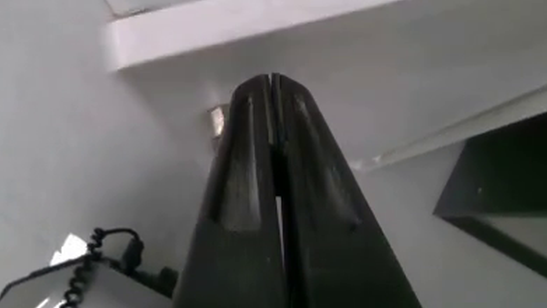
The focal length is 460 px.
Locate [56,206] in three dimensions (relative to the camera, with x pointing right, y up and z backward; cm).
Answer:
(-46.3, -11.2, -94.7)

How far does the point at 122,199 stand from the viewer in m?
0.952

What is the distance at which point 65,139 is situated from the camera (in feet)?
3.149

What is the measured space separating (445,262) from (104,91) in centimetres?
80.1

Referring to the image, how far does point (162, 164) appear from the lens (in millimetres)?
961

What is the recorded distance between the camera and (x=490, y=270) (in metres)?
0.971

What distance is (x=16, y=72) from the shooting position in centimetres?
97.1

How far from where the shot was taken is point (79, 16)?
3.243ft

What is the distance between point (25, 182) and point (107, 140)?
7.75 inches

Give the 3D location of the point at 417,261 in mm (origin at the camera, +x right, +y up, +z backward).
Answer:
(288, -214, -966)

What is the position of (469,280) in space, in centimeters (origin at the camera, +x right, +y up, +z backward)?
(39.0, -25.2, -96.9)

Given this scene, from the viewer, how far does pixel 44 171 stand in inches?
37.50

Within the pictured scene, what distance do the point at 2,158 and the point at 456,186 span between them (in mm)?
949

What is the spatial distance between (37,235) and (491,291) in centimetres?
94.2

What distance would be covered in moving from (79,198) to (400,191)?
67.5 centimetres

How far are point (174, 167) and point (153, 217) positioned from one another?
11.3 cm

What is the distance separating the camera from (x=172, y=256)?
94.0 centimetres

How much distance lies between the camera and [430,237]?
3.177 feet
